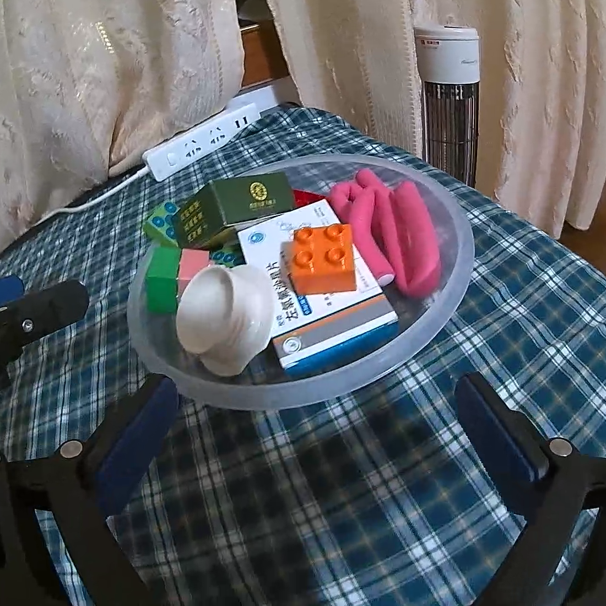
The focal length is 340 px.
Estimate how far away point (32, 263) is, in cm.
36.4
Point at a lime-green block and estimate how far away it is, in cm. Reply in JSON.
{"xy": [160, 222], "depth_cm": 23.0}
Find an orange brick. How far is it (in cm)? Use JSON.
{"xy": [323, 258], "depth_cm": 17.3}
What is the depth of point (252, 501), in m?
0.131
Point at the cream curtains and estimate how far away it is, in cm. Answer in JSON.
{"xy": [68, 55], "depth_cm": 29.8}
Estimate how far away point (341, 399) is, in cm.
16.0
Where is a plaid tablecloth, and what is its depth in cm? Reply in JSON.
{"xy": [536, 309], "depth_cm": 16.9}
